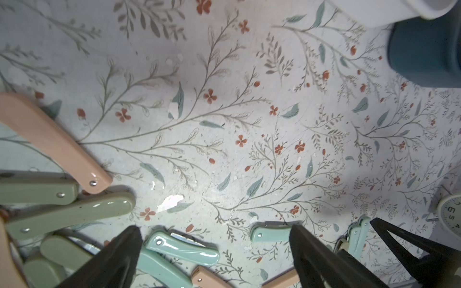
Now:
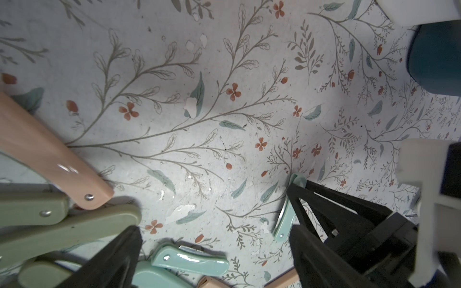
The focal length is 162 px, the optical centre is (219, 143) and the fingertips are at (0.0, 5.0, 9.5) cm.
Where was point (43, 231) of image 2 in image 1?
[59, 209]
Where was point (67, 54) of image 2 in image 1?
[77, 75]
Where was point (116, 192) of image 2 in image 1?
[114, 181]
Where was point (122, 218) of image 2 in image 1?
[119, 203]
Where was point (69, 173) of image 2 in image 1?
[78, 163]
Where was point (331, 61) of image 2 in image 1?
[302, 64]
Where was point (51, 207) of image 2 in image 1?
[65, 190]
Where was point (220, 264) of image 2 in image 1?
[211, 255]
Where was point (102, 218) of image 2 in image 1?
[103, 201]
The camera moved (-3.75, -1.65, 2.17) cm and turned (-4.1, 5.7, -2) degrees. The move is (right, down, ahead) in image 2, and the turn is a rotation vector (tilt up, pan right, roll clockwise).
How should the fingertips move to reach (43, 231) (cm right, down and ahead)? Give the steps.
Match in image 1: (59, 209)
Lens distortion: small
Corrected for the turn = (59, 209) rotated by (4.1, -5.7, 2) degrees = (26, 196)
Disparity in y = 196 - 231 = -35 px
Pixels from centre = 196 - 143 = 53 px
Depth = (focal length * move down - pixels from centre * move ahead) / disparity = (162 * (-1.65) - 53 * 2.17) / (-35) = (-267.3 - 115.01) / (-35) = -382.31 / (-35) = 10.9 cm
Right of the camera ~ -11.9 cm
Down from the camera ~ 5.6 cm
Offset = (right, down, depth) - fingertips = (-11.9, 5.6, 10.9) - (0.0, 5.0, 9.5) = (-11.9, 0.6, 1.4) cm
Would closing now pinch that exact spot? no
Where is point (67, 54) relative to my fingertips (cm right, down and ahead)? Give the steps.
Match in image 1: (77, 75)
Lens distortion: small
Corrected for the turn = (77, 75) rotated by (4.1, -5.7, 2) degrees = (43, 47)
Disparity in x = 43 - 67 = -24 px
Pixels from centre = 43 - 219 = -176 px
Depth = (focal length * move right - pixels from centre * move ahead) / disparity = (162 * (-3.75) - (-176) * 2.17) / (-24) = (-607.5 - (-381.92)) / (-24) = -225.58 / (-24) = 9.4 cm
Right of the camera ~ -8.9 cm
Down from the camera ~ -4.8 cm
Offset = (right, down, depth) - fingertips = (-8.9, -4.8, 9.4) - (0.0, 5.0, 9.5) = (-8.9, -9.8, -0.1) cm
Would closing now pinch that exact spot? no
